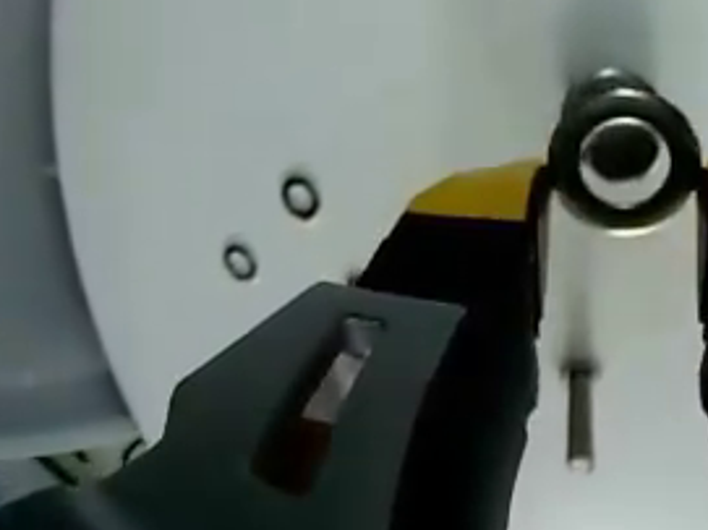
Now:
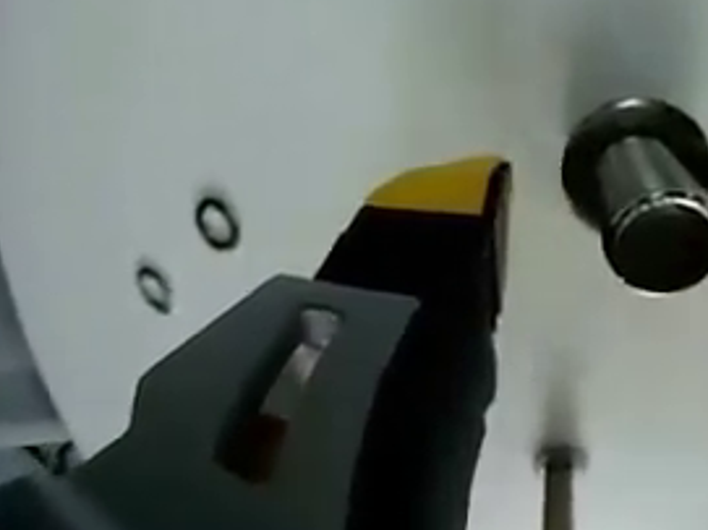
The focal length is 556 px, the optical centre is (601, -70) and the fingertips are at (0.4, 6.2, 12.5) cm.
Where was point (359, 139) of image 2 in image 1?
[410, 124]
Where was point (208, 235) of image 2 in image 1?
[294, 207]
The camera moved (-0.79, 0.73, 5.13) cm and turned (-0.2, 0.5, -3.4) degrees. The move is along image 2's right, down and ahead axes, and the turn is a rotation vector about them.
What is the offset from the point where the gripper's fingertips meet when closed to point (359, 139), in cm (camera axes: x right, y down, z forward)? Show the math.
In image 1: (410, 124)
Lens distortion: too large to triangulate
Depth ~ 13.5 cm
Right of the camera ~ -6.7 cm
Down from the camera ~ 5.8 cm
From the fingertips = (right, down, depth) - fingertips = (-6.7, 5.8, 13.5) - (0.4, 6.2, 12.5) = (-7.1, -0.4, 1.0) cm
Would closing now pinch that exact spot? no
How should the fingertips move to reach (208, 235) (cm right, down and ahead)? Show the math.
In image 1: (294, 207)
Lens distortion: too large to triangulate
Depth ~ 12.5 cm
Right of the camera ~ -12.6 cm
Down from the camera ~ 9.8 cm
From the fingertips = (right, down, depth) - fingertips = (-12.6, 9.8, 12.5) - (0.4, 6.2, 12.5) = (-13.0, 3.6, 0.0) cm
Would closing now pinch that exact spot? no
